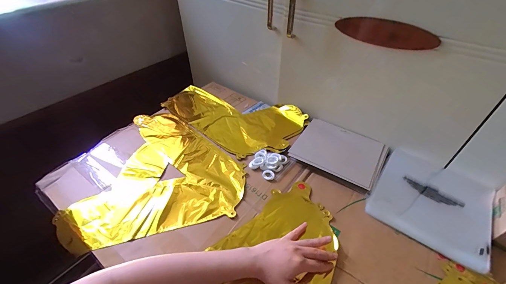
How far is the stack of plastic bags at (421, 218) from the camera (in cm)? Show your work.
Edges: (365, 202), (491, 265)
Actual size ≈ 29.3 cm
Size in pixels = √((491 - 365)² + (265 - 202)²) = 141 px
Focal length ≈ 240 px
Depth = focal length × actual size / size in pixels = 240 × 29.3 / 141 = 49.9 cm
